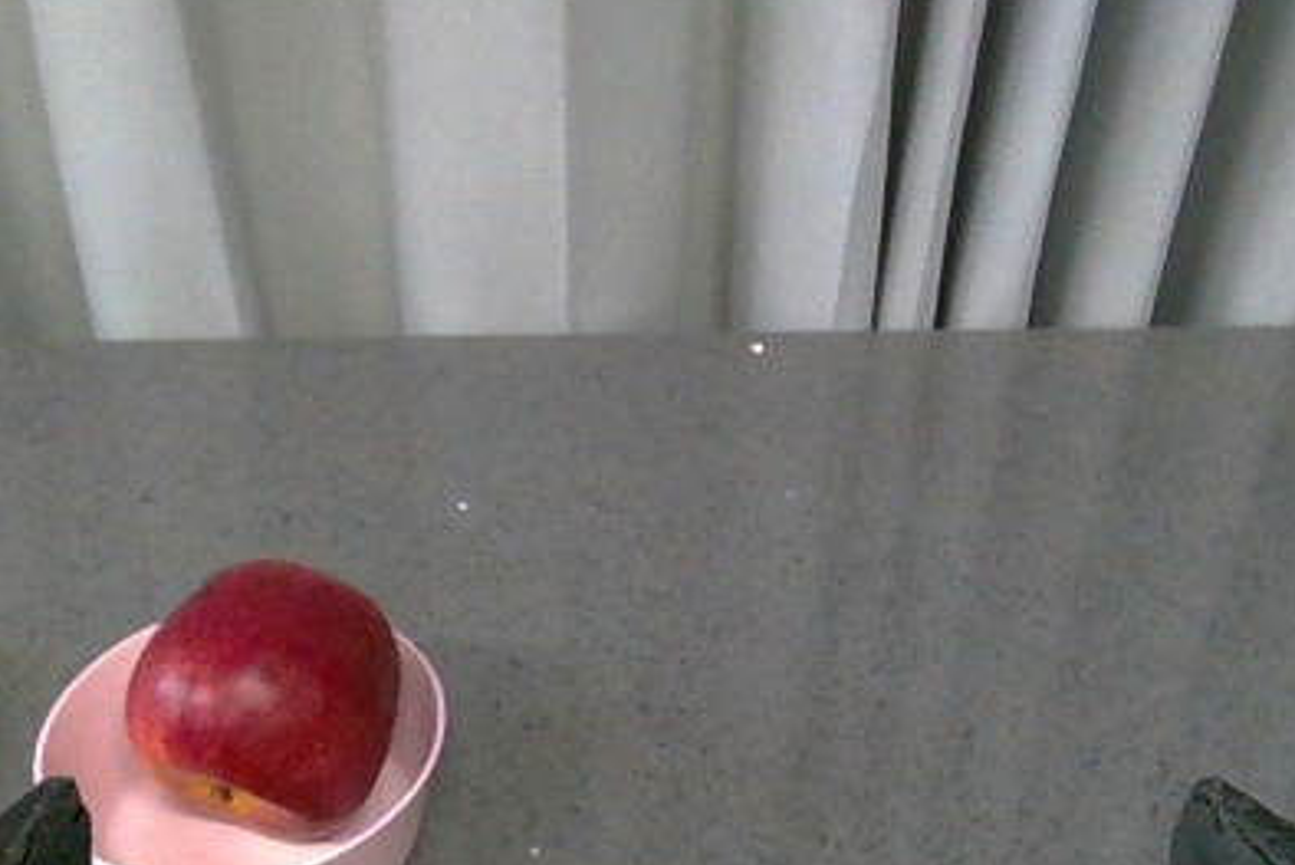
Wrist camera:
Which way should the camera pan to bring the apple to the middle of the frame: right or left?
left
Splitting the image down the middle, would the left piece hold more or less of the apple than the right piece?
more
